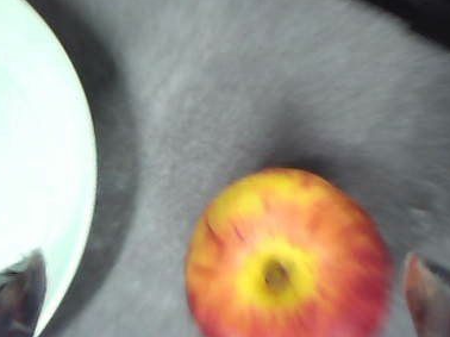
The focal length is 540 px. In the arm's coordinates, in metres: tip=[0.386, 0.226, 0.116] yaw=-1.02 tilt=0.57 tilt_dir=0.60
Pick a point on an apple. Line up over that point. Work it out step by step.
Apple: at (287, 261)
Going straight down, the gripper lands at: (229, 270)
Gap right in the image ≈ 0.018 m
Gap up in the image ≈ 0.003 m
Image right, in the arm's axes = (cos(yaw), sin(yaw)) = (cos(-1.02), sin(-1.02)) = (0.523, -0.852)
Image up, in the arm's axes = (-sin(yaw), cos(yaw)) = (0.852, 0.523)
Move = gap right * image right + gap up * image up = 0.018 * (0.523, -0.852) + 0.003 * (0.852, 0.523) = (0.012, -0.014) m
New position = tip + move = (0.386, 0.226) + (0.012, -0.014) = (0.398, 0.212) m
Length of the move = sqrt(0.012^2 + (-0.014)^2) = 0.018 m
Lined up to begin with (within 0.02 m)? 0.018 < 0.02, so yes
